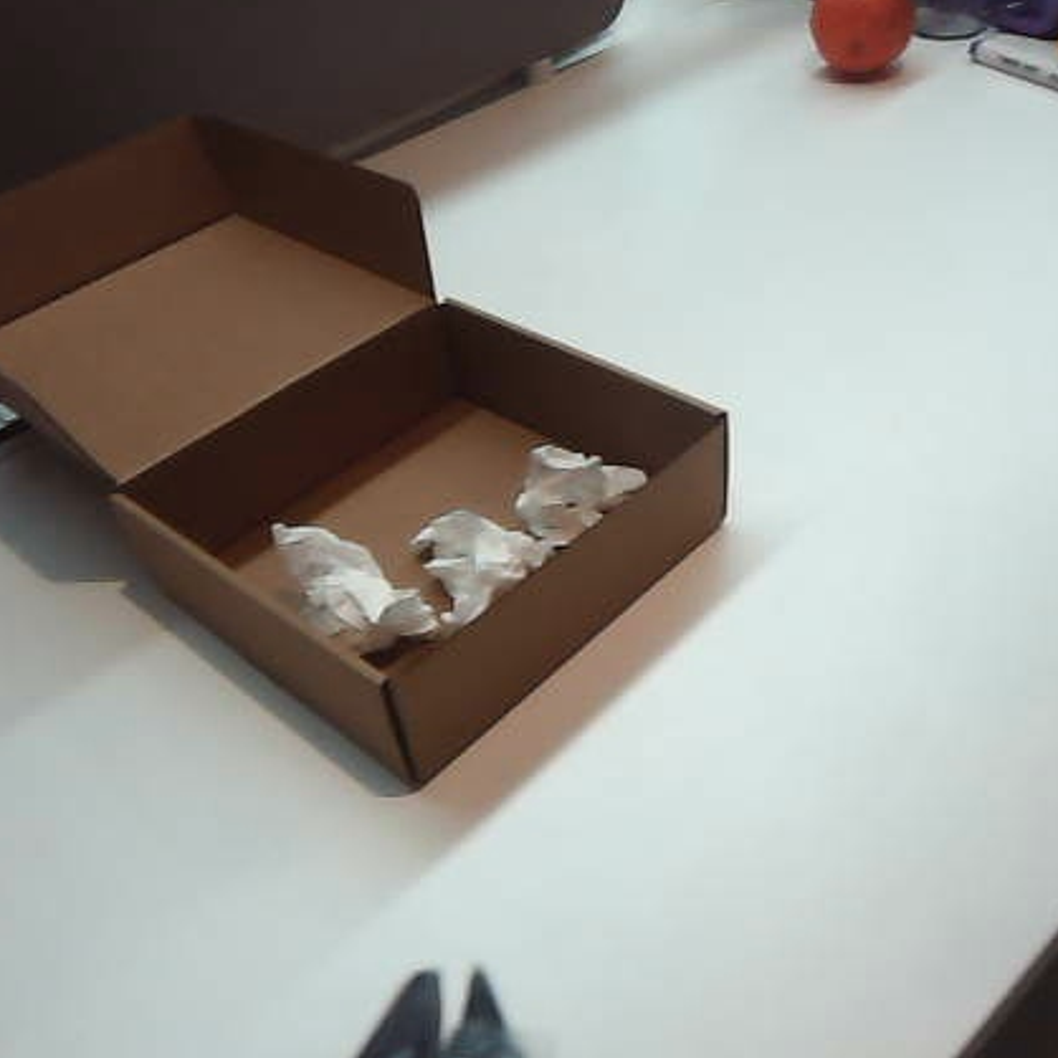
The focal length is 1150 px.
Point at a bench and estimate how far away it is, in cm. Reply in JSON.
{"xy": [945, 530], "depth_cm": 52.8}
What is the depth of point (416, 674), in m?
0.415
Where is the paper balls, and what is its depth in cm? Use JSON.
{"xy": [451, 563], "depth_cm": 51.2}
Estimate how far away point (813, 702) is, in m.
0.461
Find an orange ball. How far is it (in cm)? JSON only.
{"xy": [866, 16], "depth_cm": 86.7}
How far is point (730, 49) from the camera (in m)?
0.983
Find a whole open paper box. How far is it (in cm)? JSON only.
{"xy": [568, 583], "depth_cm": 46.4}
